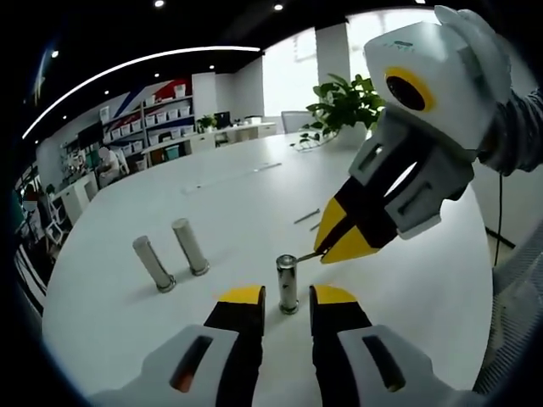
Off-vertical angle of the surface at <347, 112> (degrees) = 17
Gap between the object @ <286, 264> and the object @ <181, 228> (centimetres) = 9.3
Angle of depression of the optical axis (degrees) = 28
